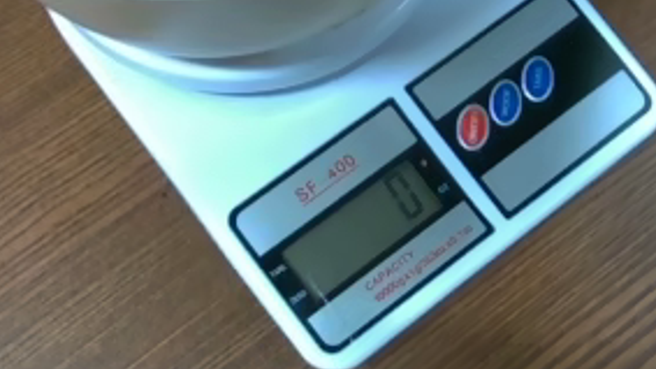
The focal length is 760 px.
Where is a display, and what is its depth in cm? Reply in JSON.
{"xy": [397, 203], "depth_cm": 24.4}
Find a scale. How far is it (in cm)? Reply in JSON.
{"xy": [372, 152], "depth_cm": 24.6}
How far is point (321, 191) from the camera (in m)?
0.243
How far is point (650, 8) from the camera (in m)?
0.285
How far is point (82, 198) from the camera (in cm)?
26.4
